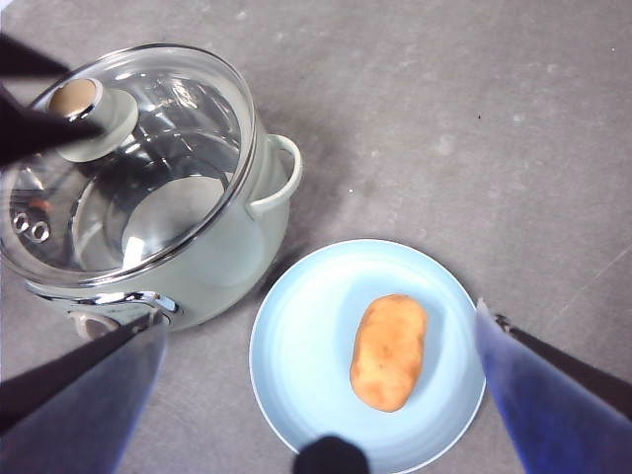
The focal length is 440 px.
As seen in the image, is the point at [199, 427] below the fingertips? Yes.
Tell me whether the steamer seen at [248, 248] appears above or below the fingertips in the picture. The steamer seen at [248, 248] appears above the fingertips in the picture.
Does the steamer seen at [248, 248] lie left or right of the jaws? Left!
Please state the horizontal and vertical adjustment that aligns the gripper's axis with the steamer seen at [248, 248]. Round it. It's 6 cm left and 7 cm down.
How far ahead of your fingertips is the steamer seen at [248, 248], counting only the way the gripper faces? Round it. Around 23 cm to go.
